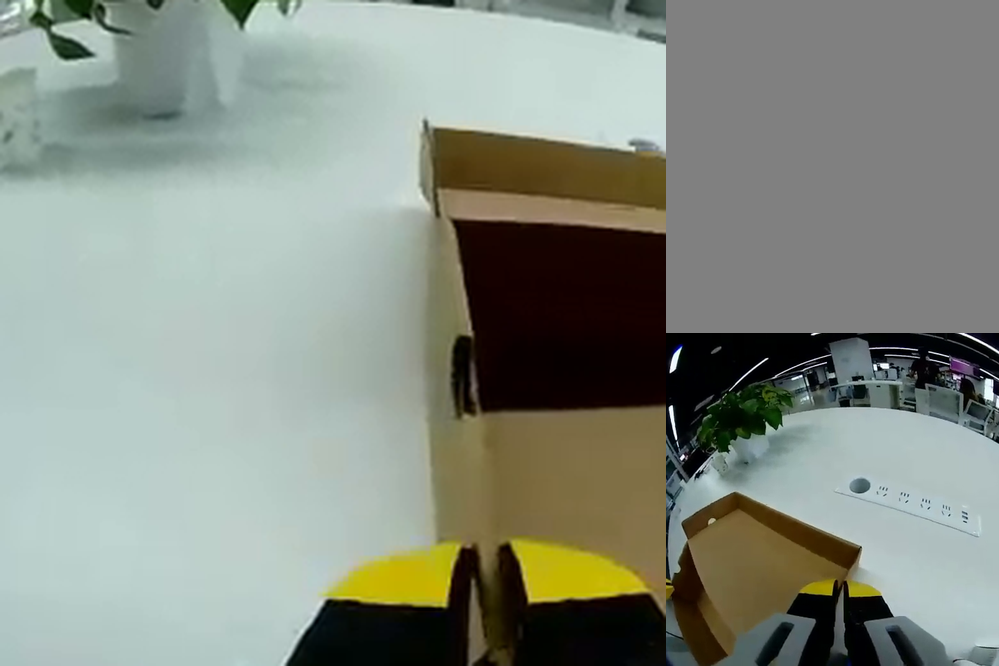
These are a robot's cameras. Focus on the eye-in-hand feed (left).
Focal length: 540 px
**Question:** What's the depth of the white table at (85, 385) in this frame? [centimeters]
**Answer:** 26.7cm.

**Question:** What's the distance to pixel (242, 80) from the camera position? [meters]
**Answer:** 0.567m.

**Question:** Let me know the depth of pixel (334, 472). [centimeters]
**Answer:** 22.7cm.

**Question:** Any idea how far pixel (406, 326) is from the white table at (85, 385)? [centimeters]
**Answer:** 17.6cm.

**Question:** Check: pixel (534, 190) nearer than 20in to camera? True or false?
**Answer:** True.

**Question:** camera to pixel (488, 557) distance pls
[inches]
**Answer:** 4.1in.

